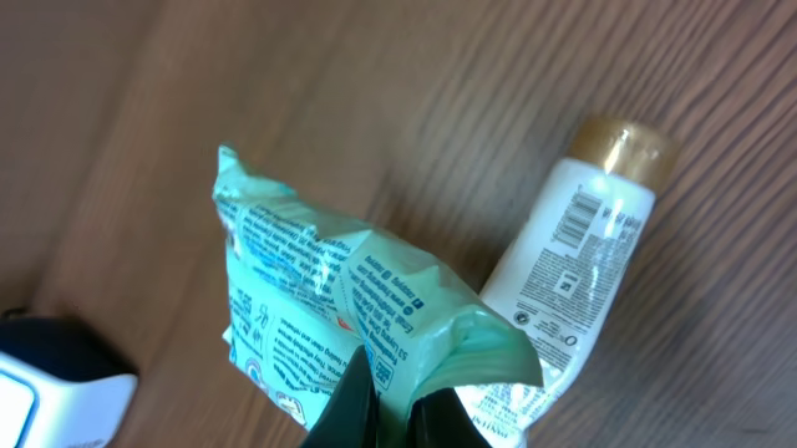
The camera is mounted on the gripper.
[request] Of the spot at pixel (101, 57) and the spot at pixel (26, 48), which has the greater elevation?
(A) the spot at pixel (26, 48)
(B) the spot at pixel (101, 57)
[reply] (A) the spot at pixel (26, 48)
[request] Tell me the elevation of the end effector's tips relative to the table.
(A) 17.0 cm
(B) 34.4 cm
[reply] (A) 17.0 cm
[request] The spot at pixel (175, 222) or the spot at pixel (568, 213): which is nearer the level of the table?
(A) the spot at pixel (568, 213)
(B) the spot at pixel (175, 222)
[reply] (B) the spot at pixel (175, 222)
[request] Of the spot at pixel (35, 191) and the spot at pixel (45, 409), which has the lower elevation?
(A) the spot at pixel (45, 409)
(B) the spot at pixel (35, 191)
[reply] (B) the spot at pixel (35, 191)
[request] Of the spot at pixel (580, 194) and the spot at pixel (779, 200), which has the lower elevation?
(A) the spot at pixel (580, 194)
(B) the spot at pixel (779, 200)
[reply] (B) the spot at pixel (779, 200)
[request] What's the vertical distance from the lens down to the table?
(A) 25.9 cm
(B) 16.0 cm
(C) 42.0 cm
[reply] (A) 25.9 cm
